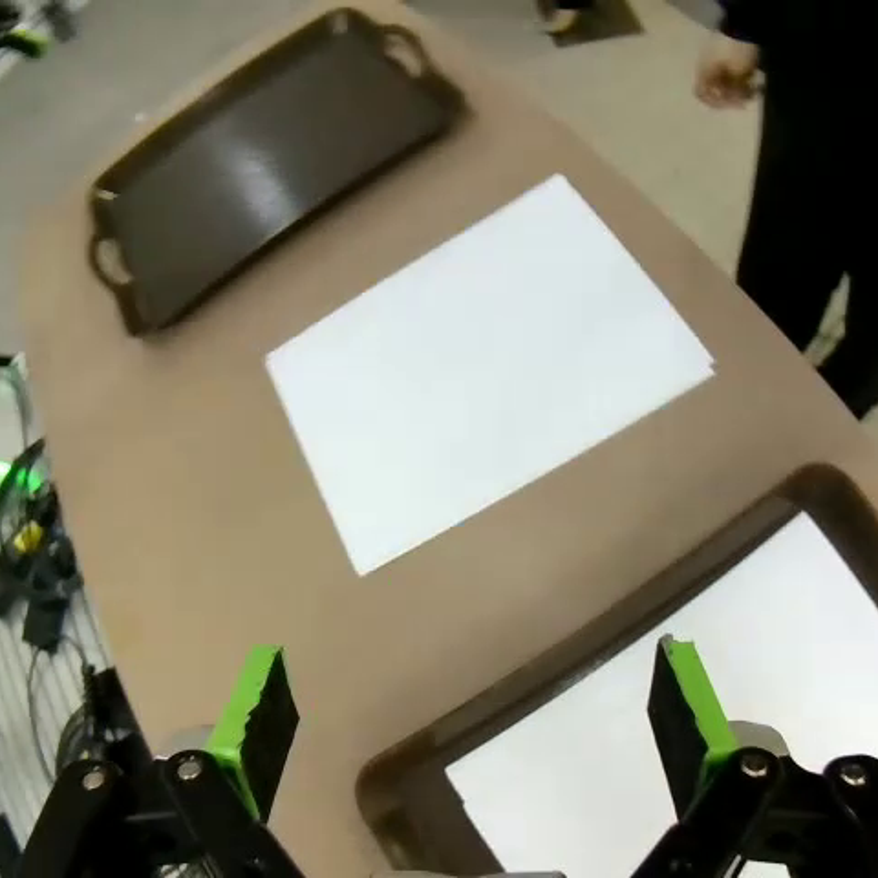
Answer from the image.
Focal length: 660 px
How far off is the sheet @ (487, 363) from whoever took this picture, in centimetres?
49.5 cm

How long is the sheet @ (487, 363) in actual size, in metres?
0.301 m

